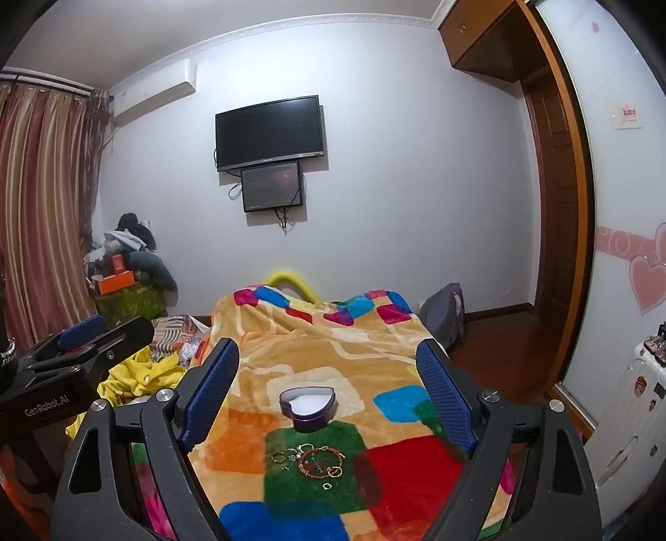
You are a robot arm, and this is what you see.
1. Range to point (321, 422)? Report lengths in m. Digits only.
0.37
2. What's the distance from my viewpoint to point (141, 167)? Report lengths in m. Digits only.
1.59
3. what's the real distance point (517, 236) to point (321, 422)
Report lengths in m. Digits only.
2.10
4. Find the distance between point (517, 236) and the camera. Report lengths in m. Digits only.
1.65
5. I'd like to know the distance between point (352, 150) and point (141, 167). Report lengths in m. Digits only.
1.71
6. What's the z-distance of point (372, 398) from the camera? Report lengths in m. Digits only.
0.44
